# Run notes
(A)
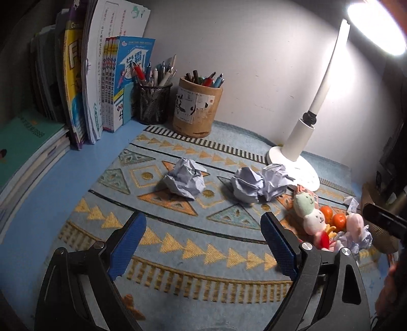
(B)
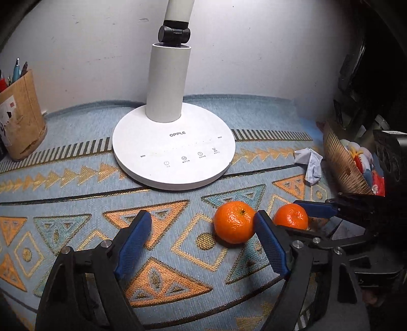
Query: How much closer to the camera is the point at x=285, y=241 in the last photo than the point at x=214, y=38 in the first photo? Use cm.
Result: 19.5
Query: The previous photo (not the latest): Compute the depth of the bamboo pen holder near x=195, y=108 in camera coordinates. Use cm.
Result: 30.0
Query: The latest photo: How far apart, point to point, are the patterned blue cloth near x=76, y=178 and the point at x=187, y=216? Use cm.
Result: 13.4
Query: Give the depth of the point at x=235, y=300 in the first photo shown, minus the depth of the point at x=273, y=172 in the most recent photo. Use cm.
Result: -7.8
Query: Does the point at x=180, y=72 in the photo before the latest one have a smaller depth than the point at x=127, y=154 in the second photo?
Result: no
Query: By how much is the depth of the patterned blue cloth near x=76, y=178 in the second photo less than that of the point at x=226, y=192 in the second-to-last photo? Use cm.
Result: 11.5
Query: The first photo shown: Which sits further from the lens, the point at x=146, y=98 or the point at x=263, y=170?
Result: point at x=146, y=98
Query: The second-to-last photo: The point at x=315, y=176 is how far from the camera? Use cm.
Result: 32.3
